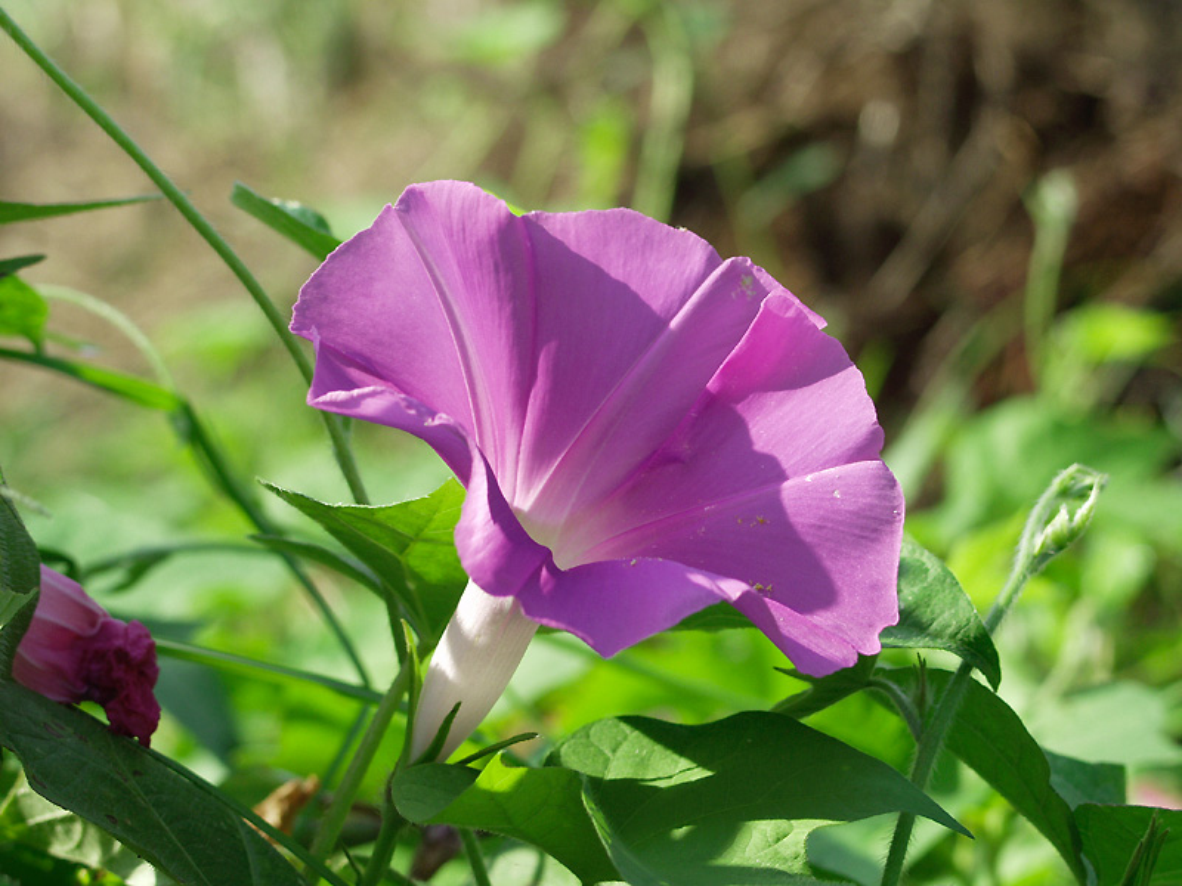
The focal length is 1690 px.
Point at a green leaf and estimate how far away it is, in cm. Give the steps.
Pixel: (401, 550)
Edge pixels: (265, 483), (460, 594)
Apparent size = sqrt((460 - 265)**2 + (594 - 483)**2) = 224 px
Physical size ~ 2.5 cm
Depth = focal length * physical size / apparent size = 1690 * 2.5 / 224 = 18.9 cm
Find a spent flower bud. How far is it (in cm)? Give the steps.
Pixel: (89, 657)
Edge pixels: (37, 607), (157, 722)
Apparent size = sqrt((157 - 37)**2 + (722 - 607)**2) = 166 px
Physical size ~ 1.8 cm
Depth = focal length * physical size / apparent size = 1690 * 1.8 / 166 = 18.3 cm
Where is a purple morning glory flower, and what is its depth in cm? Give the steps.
Pixel: (610, 430)
Edge pixels: (331, 257), (894, 598)
Apparent size = sqrt((894 - 331)**2 + (598 - 257)**2) = 658 px
Physical size ~ 7.2 cm
Depth = focal length * physical size / apparent size = 1690 * 7.2 / 658 = 18.5 cm
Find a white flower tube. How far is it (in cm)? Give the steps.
Pixel: (470, 666)
Edge pixels: (415, 758), (507, 597)
Apparent size = sqrt((507 - 415)**2 + (758 - 597)**2) = 185 px
Physical size ~ 2.0 cm
Depth = focal length * physical size / apparent size = 1690 * 2.0 / 185 = 18.3 cm
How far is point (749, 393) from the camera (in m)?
0.187
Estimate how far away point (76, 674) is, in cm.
18.5
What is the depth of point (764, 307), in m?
0.185
